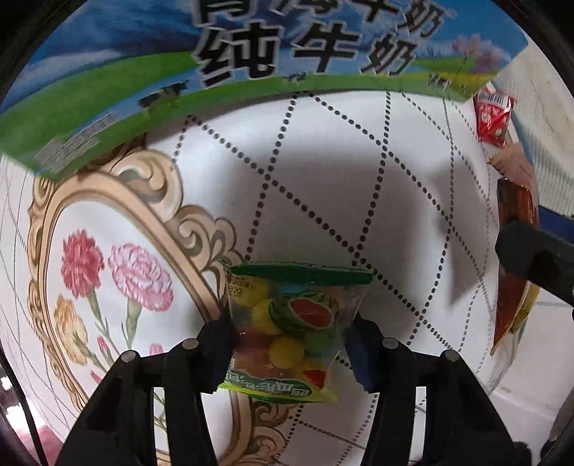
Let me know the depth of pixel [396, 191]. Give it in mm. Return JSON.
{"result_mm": 107}
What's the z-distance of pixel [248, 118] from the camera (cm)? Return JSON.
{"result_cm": 9}
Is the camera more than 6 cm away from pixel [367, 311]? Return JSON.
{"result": true}
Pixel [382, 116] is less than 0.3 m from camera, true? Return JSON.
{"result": true}
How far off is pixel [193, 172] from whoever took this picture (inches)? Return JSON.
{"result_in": 4}
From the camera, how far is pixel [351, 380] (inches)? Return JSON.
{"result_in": 4}
